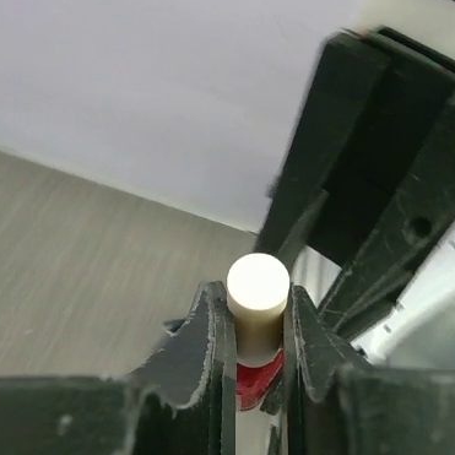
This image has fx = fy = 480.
Distance from the claw tips to the white cap at column 258, row 294 is estimated at 4 centimetres.
